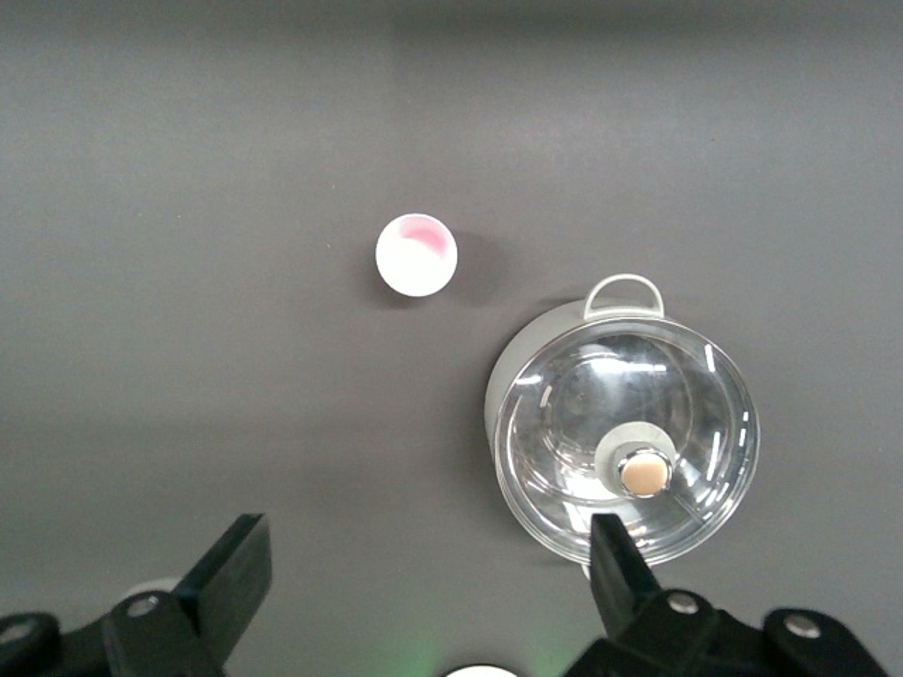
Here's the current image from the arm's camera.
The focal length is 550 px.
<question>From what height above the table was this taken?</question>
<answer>23.6 inches</answer>
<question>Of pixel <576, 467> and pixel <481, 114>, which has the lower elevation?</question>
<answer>Pixel <481, 114></answer>
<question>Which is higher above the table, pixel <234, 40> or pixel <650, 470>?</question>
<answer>Pixel <650, 470></answer>
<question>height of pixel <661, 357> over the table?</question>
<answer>2.4 inches</answer>
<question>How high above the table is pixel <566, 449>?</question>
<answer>1.4 inches</answer>
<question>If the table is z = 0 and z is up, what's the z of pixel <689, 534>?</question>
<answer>5.2 inches</answer>
